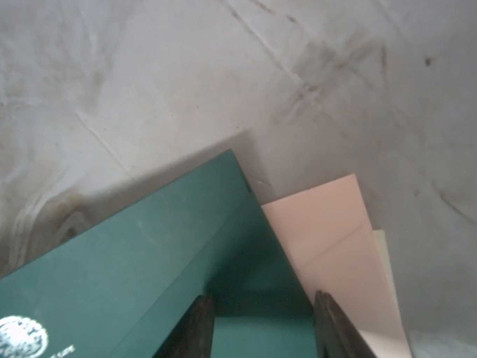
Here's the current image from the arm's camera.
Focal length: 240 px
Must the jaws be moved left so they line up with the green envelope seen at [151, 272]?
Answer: Yes.
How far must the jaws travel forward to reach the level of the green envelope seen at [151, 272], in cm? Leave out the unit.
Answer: 0.5
